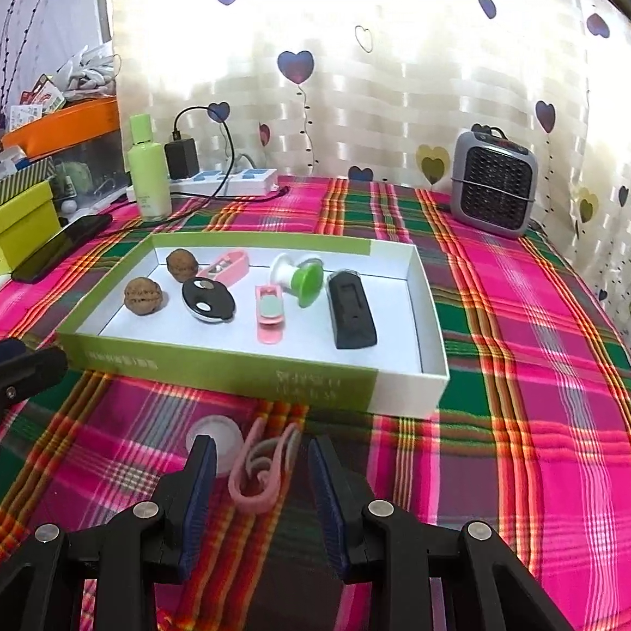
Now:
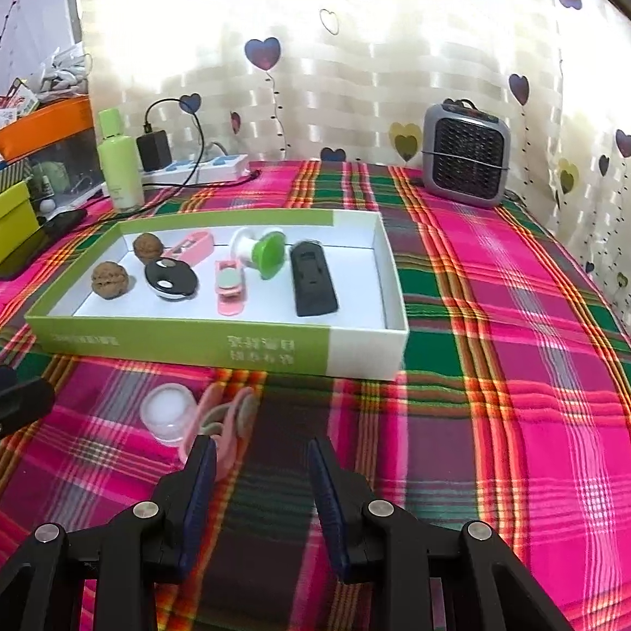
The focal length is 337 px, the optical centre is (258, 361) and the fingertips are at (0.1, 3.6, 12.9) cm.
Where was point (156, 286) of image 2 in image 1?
[194, 308]
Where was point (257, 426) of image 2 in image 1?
[298, 460]
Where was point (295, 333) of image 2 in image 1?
[341, 372]
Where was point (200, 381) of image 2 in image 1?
[242, 412]
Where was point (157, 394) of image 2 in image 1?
[203, 426]
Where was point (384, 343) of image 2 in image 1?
[426, 387]
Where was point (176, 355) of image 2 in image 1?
[215, 381]
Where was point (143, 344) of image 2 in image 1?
[181, 368]
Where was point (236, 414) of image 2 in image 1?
[283, 451]
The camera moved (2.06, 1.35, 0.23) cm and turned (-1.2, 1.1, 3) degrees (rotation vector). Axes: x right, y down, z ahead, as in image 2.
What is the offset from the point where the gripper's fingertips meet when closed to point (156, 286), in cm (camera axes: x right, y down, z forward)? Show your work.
Match in image 1: (194, 308)
Lens distortion: too large to triangulate
Depth ≈ 21.9 cm
Right of the camera ≈ -7.0 cm
Down from the camera ≈ -5.1 cm
From the fingertips = (right, down, depth) − fingertips = (-7.0, -5.1, 21.9) − (0.1, 3.6, 12.9) = (-7.1, -8.7, 9.0) cm
Between the fingers? no
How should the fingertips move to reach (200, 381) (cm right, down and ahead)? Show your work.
Match in image 1: (242, 412)
Lens distortion: small
Corrected for the turn = (242, 412) rotated by (1.2, -1.1, -3) degrees = (238, 406)
Disparity in x = 238 − 200 = 38 px
Pixels from centre = 238 − 258 = -20 px
Depth = (focal length × move right − pixels from centre × move ahead) / disparity = (337 × 2.06 − (-20) × 0.23) / 38 = (694.22 − (-4.6)) / 38 = 698.82 / 38 = 18.4 cm
Right of the camera = (x − centre x) × depth / focal length = (200 − 258) × 18.4 / 337 = -3.2 cm
Down from the camera = (y − centre y) × depth / focal length = (381 − 361) × 18.4 / 337 = 1.1 cm
From the fingertips = (right, down, depth) − fingertips = (-3.2, 1.1, 18.4) − (0.1, 3.6, 12.9) = (-3.3, -2.5, 5.5) cm
Between the fingers? no
